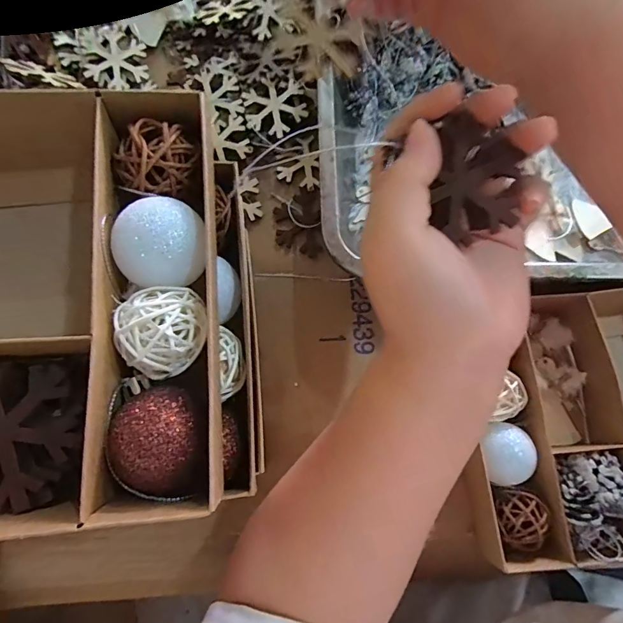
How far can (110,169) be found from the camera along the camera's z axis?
17.6 centimetres

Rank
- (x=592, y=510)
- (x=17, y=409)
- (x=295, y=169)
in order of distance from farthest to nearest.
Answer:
(x=295, y=169)
(x=592, y=510)
(x=17, y=409)

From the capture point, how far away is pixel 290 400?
0.992 ft

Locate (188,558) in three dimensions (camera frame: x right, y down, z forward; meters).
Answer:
(-0.081, 0.162, 0.280)

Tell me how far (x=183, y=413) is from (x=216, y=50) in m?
0.354

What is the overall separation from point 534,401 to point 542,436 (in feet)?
0.073

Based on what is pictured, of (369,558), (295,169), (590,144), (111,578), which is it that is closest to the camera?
(590,144)

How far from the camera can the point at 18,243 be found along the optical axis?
0.643 ft

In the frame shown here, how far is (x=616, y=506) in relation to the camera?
0.826 ft

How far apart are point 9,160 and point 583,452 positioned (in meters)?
0.352

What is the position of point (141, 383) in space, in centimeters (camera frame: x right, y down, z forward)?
(-6.7, 2.8, 16.8)

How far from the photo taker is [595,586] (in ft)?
1.142

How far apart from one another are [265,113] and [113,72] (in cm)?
14.0

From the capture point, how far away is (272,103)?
13.92 inches

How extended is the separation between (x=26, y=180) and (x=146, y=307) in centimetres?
10.0

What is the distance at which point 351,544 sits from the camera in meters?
0.215

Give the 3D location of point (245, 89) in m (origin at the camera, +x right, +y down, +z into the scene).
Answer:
(-0.055, -0.185, 0.357)

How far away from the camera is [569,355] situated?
0.319 m

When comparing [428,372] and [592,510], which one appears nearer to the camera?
[428,372]

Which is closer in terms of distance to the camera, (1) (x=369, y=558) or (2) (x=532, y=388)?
(1) (x=369, y=558)

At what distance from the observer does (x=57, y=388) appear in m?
0.164

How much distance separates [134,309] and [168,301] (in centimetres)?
1.2
